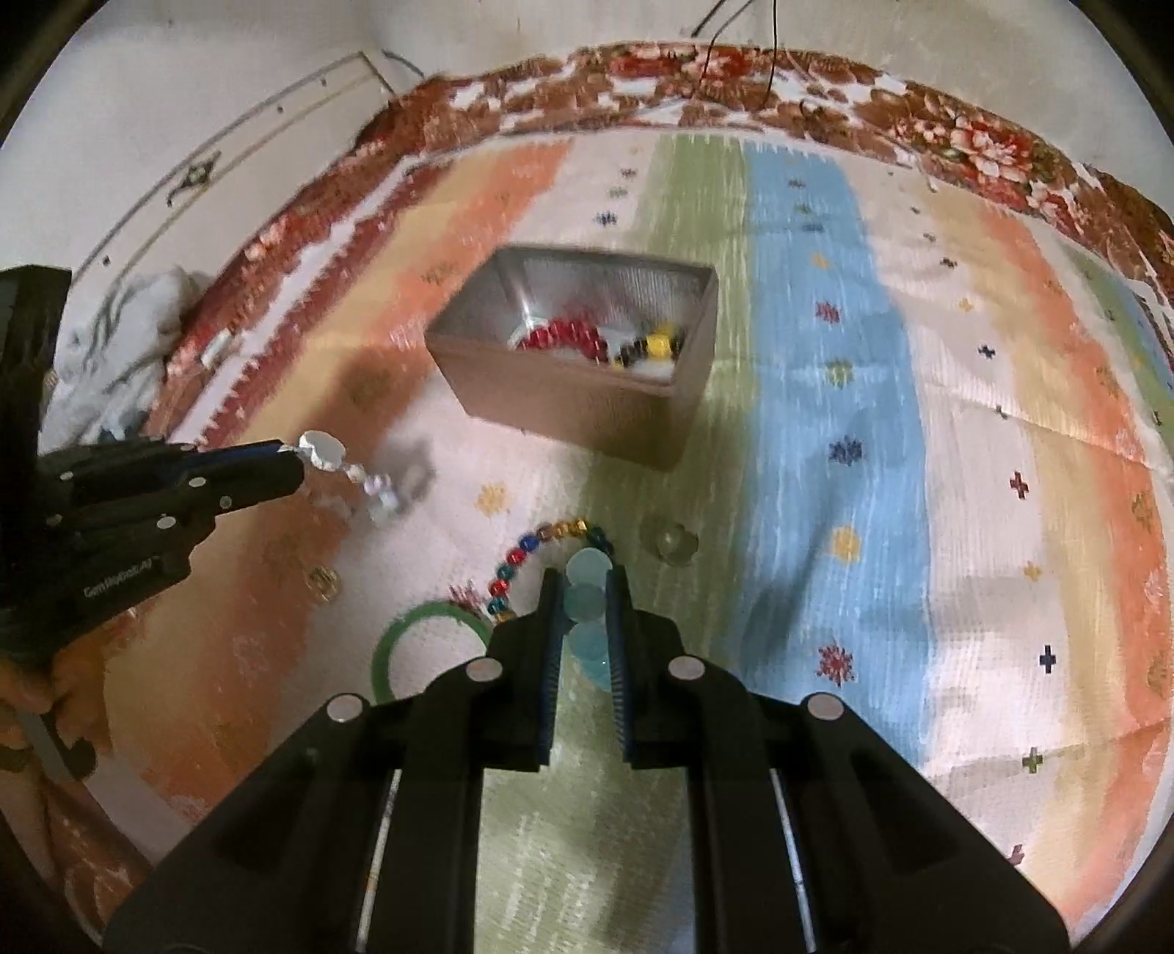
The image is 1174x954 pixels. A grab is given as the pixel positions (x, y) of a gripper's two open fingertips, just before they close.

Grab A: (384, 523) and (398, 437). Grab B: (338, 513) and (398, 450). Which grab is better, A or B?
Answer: B

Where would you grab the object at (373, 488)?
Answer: [[341, 513], [395, 450]]

